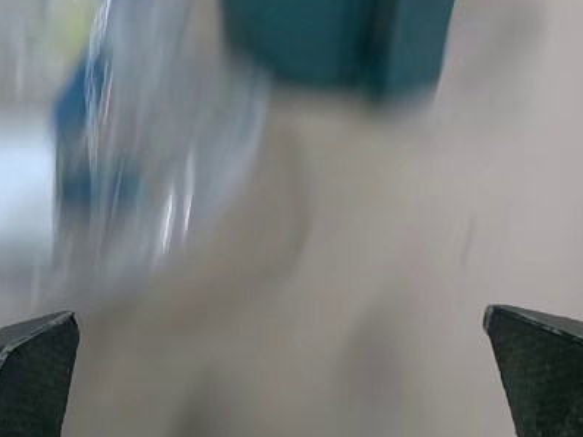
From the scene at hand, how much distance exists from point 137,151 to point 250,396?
0.086 meters

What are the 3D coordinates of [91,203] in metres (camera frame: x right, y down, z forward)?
(-0.056, -0.004, 0.158)

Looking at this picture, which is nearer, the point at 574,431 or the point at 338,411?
the point at 574,431

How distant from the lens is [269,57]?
0.197 metres

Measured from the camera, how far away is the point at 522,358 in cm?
9.3

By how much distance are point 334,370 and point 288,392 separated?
0.038 ft

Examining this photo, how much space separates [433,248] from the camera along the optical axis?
153 millimetres

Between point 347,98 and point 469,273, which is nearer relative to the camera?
point 469,273

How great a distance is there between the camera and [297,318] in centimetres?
13.9

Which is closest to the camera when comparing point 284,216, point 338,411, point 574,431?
point 574,431

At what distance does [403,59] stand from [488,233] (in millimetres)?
62

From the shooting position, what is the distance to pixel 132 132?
0.590ft

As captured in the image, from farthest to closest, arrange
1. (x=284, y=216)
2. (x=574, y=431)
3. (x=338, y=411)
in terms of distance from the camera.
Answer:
(x=284, y=216) > (x=338, y=411) > (x=574, y=431)

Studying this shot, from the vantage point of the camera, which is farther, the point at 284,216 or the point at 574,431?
the point at 284,216

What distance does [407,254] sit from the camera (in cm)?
15.2

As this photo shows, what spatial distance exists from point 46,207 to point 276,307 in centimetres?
6.4

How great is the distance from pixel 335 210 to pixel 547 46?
0.106 m

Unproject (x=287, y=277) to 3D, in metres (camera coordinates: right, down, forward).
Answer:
(-0.001, 0.015, 0.147)

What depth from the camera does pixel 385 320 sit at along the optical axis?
13.8 cm

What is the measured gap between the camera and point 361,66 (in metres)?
0.193

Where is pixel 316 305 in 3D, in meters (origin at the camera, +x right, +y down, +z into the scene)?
(0.006, 0.021, 0.141)

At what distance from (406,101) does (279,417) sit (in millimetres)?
112

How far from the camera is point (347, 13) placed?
180mm
